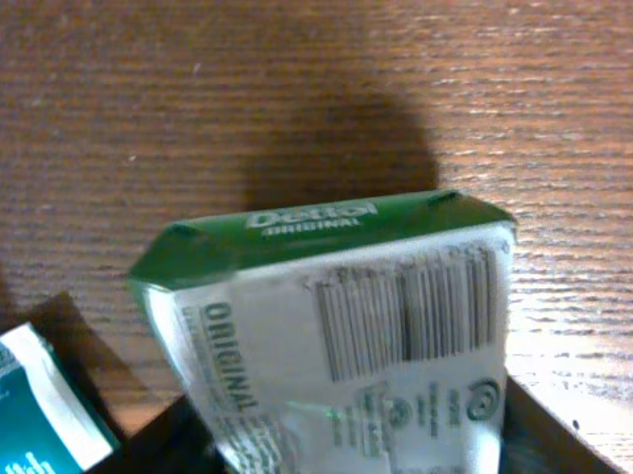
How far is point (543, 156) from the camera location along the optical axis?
0.083m

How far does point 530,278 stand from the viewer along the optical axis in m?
0.091

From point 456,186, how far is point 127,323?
0.248 feet

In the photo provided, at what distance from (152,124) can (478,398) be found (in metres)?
0.074

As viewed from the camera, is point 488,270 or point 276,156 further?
point 276,156

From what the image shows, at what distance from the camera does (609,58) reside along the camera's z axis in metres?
0.079

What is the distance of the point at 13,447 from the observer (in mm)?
91

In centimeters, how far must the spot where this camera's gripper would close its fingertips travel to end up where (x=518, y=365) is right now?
4.3

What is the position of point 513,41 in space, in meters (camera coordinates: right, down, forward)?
(0.037, -0.037, 0.078)

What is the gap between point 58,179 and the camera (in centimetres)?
8.5

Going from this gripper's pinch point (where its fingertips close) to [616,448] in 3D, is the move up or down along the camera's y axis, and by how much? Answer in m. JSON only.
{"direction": "down", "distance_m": 0.020}

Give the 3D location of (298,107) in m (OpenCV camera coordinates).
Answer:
(-0.003, -0.024, 0.081)

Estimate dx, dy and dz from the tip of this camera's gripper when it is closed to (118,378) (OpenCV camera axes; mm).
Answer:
(-50, -2, 4)

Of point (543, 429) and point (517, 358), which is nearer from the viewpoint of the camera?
point (543, 429)

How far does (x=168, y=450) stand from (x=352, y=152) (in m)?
0.059

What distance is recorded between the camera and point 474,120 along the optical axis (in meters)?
0.082

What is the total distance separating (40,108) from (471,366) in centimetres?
8.8

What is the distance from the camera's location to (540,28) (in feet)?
0.254

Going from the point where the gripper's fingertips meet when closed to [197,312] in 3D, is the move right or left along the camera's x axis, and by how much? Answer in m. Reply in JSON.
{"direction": "left", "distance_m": 0.020}

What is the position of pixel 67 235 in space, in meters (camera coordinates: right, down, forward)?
(-0.050, 0.000, 0.089)

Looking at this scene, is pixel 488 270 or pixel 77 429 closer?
pixel 488 270

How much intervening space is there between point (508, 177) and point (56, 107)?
0.289ft

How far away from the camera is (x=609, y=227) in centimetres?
8.8

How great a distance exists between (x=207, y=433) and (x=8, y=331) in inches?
2.22

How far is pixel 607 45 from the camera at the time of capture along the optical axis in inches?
3.09
